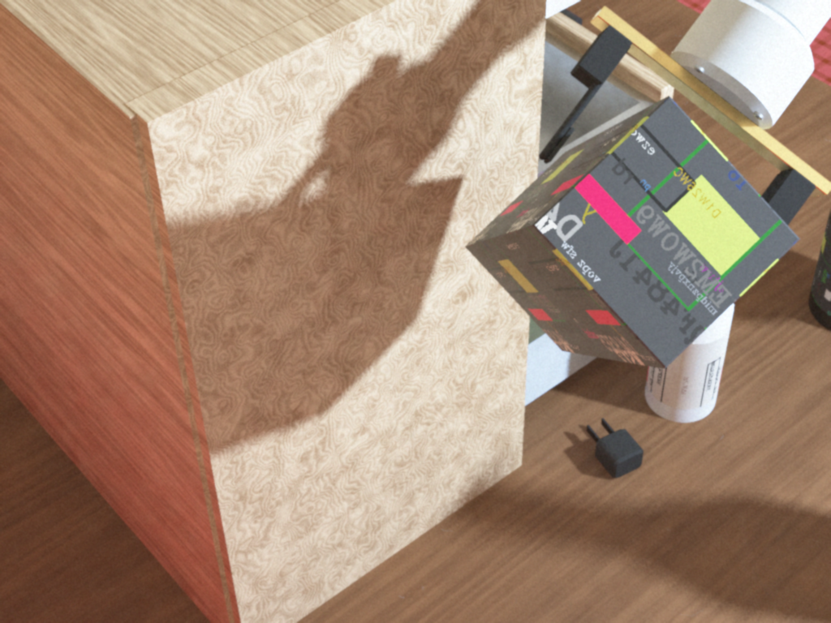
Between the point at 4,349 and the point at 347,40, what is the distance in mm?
485

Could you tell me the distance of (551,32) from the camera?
102.5 cm

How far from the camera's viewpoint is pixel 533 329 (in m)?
1.134

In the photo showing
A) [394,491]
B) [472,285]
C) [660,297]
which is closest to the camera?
[660,297]

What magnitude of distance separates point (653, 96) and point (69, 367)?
41.6 cm

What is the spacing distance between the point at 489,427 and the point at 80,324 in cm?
28.7

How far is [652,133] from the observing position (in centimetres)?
57.8

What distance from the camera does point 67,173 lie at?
760mm

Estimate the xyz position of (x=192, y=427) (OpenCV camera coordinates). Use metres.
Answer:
(-0.120, 0.063, 0.806)

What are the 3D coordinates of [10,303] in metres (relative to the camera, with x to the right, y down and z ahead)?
(-0.270, -0.005, 0.995)

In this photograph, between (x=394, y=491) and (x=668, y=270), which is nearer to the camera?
(x=668, y=270)

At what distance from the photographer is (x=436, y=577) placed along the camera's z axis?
1005 millimetres

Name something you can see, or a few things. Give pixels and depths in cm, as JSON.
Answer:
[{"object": "plug", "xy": [617, 450], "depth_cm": 105.0}]

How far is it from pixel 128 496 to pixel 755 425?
1.483ft

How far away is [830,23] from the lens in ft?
9.390

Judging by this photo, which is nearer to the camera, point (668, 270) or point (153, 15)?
point (668, 270)

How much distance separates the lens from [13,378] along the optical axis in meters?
1.102

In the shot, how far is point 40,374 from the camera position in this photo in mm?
1027
